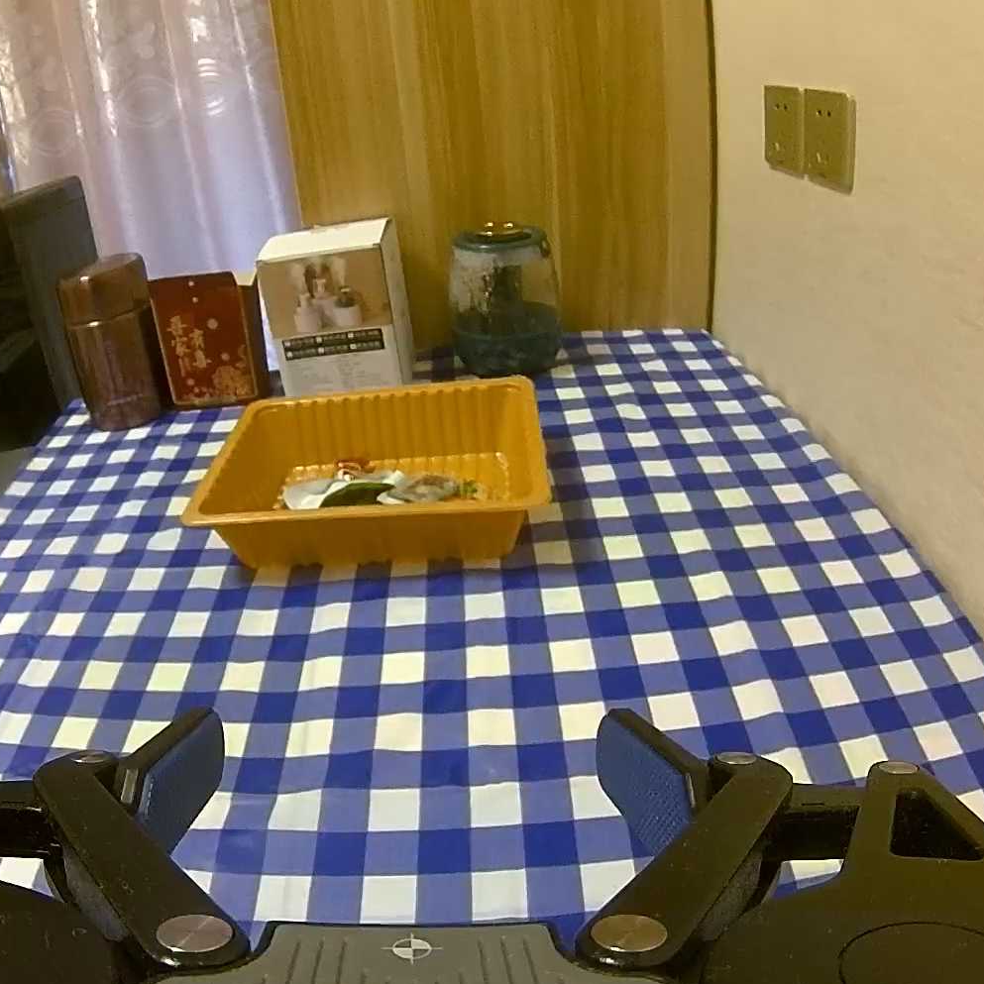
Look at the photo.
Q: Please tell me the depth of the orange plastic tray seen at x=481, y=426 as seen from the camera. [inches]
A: The camera sees the orange plastic tray seen at x=481, y=426 at a depth of 27.0 in.
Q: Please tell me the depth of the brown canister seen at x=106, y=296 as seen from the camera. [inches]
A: The camera sees the brown canister seen at x=106, y=296 at a depth of 30.2 in.
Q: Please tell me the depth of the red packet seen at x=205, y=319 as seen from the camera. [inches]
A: The camera sees the red packet seen at x=205, y=319 at a depth of 31.1 in.
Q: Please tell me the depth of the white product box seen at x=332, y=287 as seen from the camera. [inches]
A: The camera sees the white product box seen at x=332, y=287 at a depth of 28.9 in.
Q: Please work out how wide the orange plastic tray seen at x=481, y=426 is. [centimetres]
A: In reality, the orange plastic tray seen at x=481, y=426 is 27.4 cm wide.
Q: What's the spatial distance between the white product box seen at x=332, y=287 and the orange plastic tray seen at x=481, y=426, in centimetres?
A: The white product box seen at x=332, y=287 and the orange plastic tray seen at x=481, y=426 sit about 21.8 cm from each other.
